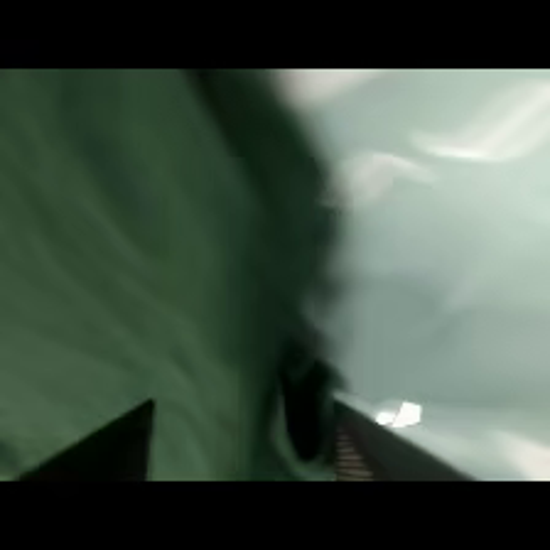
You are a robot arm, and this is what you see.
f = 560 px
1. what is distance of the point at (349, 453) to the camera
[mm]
The scene depth at the point at (349, 453) is 173 millimeters.
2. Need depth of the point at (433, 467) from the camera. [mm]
The range from the camera to the point at (433, 467) is 138 millimeters.
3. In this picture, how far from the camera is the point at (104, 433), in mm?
In camera coordinates, the point at (104, 433) has a depth of 159 millimeters.
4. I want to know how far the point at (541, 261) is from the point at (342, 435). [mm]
The segment joining the point at (541, 261) and the point at (342, 435) has a length of 88 millimeters.
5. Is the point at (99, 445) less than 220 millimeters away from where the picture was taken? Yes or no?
Yes
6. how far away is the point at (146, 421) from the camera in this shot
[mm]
The point at (146, 421) sits 178 millimeters from the camera.
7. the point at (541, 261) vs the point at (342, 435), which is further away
Out of the point at (541, 261) and the point at (342, 435), the one further from the camera is the point at (342, 435).
